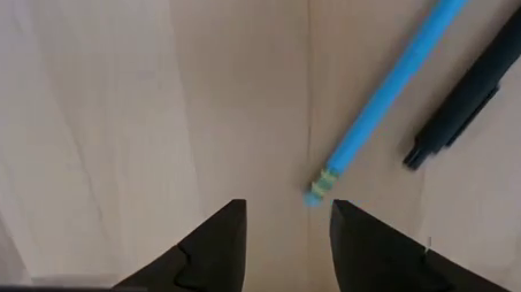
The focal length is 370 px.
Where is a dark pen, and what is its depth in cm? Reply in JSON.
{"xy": [473, 92], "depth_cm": 13.6}
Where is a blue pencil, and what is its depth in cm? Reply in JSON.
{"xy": [376, 107], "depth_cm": 14.2}
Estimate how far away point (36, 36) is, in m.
0.133
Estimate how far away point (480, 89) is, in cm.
13.5
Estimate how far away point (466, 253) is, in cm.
17.6
